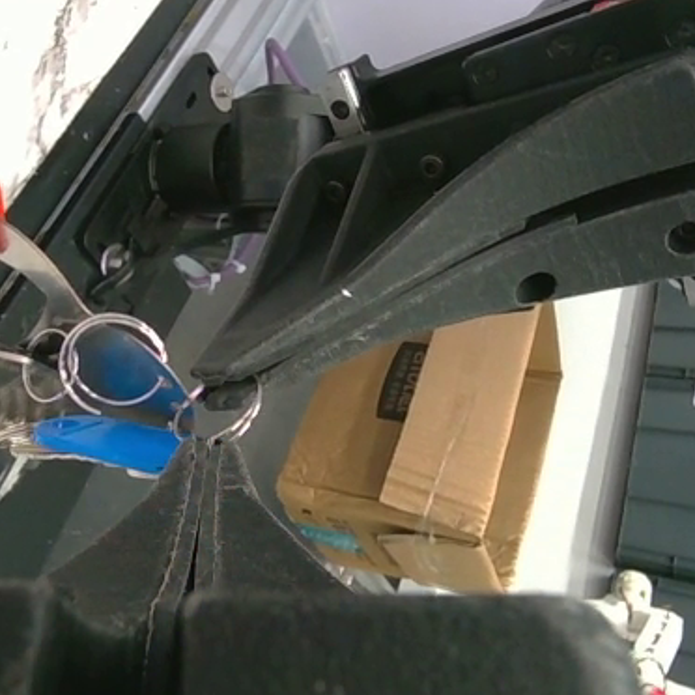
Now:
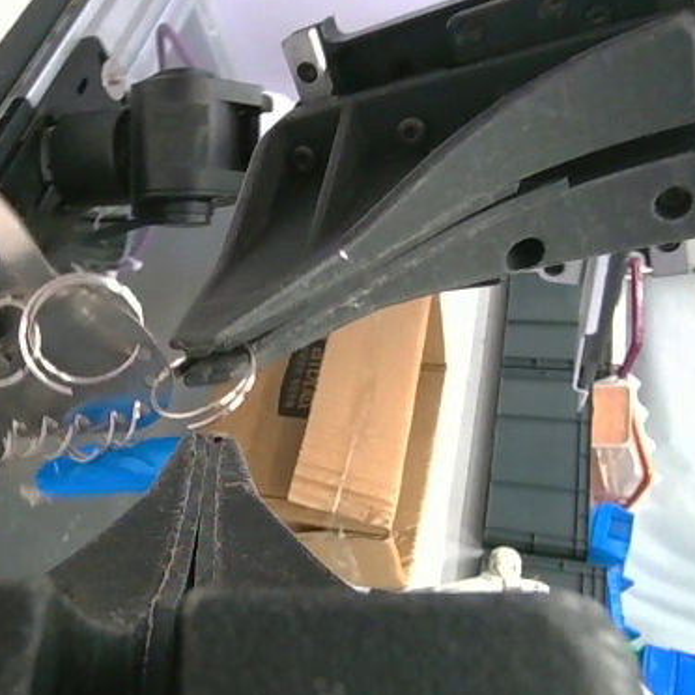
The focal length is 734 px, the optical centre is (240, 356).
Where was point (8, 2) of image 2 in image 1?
[123, 27]
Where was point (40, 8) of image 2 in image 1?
[153, 29]
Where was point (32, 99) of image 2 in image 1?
[144, 114]
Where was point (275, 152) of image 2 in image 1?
[307, 187]
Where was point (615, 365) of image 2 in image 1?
out of view
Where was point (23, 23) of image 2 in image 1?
[136, 45]
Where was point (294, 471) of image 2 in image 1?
[387, 473]
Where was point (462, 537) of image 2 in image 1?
[592, 554]
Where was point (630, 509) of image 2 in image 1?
out of view
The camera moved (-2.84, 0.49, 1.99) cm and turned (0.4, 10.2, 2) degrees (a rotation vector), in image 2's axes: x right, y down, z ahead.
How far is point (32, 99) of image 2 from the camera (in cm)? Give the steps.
Same point in image 1: (144, 114)
Lens distortion: small
Corrected for the turn = (144, 114) rotated by (-0.4, -10.2, -2) degrees = (-2, 116)
Parallax in x = -2 - 32 = -34 px
Pixels from centre = -2 - 240 = -242 px
Depth = (focal length · move right - pixels from centre · move ahead) / parallax = (734 · (-2.84) - (-242) · 1.99) / (-34) = (-2084.56 - (-481.58)) / (-34) = -1602.98 / (-34) = 47.1 cm
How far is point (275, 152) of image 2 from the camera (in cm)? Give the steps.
Same point in image 1: (307, 187)
Lens distortion: small
Corrected for the turn = (307, 187) rotated by (-0.4, -10.2, -2) degrees = (170, 192)
Parallax in x = 170 - 275 = -105 px
Pixels from centre = 170 - 240 = -70 px
Depth = (focal length · move right - pixels from centre · move ahead) / parallax = (734 · (-2.84) - (-70) · 1.99) / (-105) = (-2084.56 - (-139.3)) / (-105) = -1945.26 / (-105) = 18.5 cm
